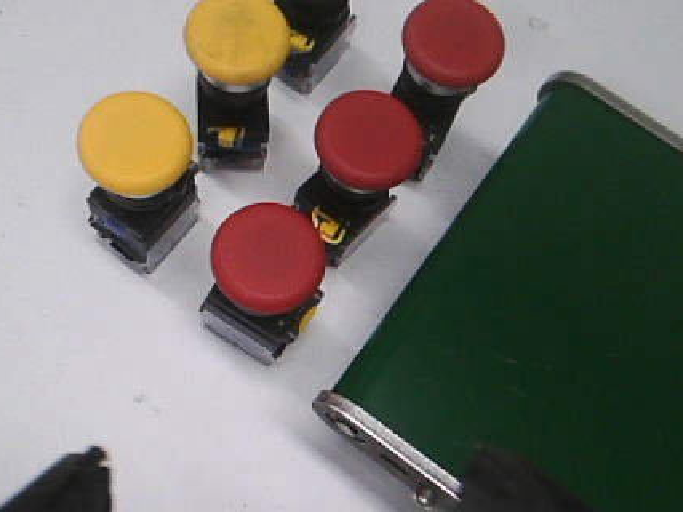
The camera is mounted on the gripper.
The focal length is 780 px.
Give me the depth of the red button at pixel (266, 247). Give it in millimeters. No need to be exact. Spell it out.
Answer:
two hundred fifty-four millimetres
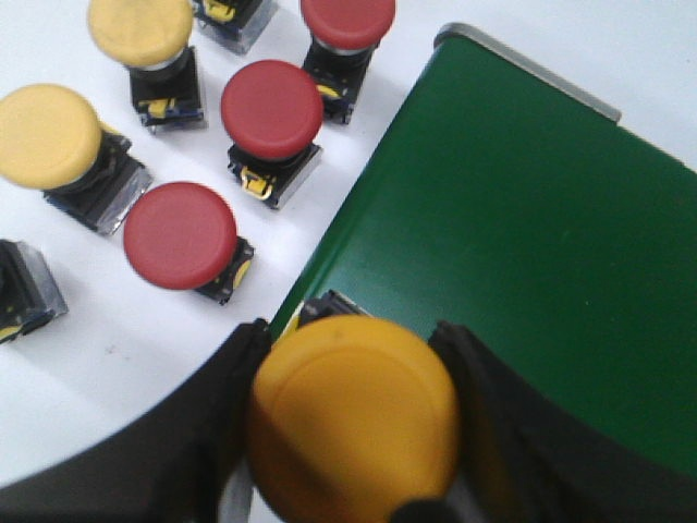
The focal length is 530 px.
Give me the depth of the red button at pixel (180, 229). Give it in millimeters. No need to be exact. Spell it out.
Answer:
one hundred eighty-four millimetres
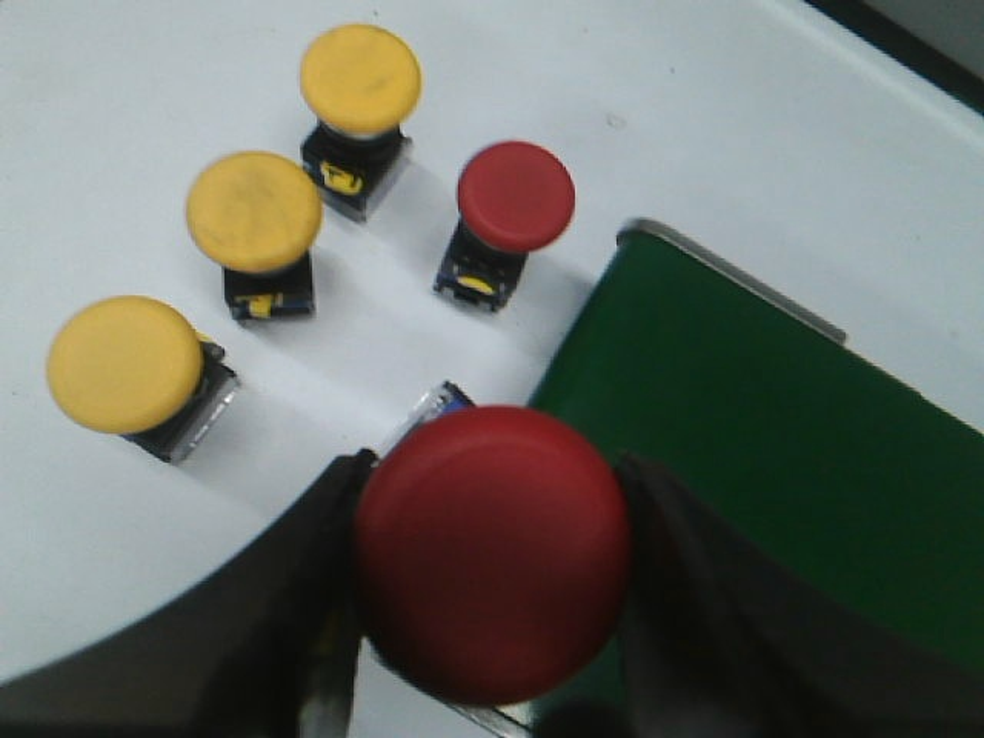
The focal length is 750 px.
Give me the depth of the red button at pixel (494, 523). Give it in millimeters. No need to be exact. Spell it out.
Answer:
one hundred one millimetres
